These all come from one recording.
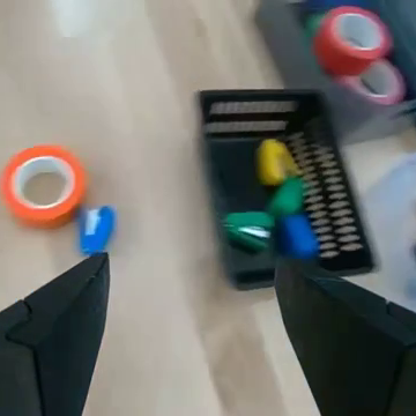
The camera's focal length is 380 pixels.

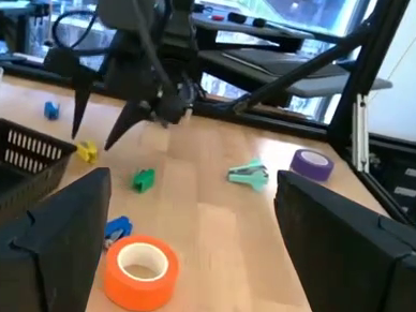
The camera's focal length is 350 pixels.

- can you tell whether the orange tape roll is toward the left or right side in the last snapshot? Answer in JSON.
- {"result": "left"}
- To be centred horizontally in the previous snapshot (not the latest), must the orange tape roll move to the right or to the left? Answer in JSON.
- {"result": "right"}
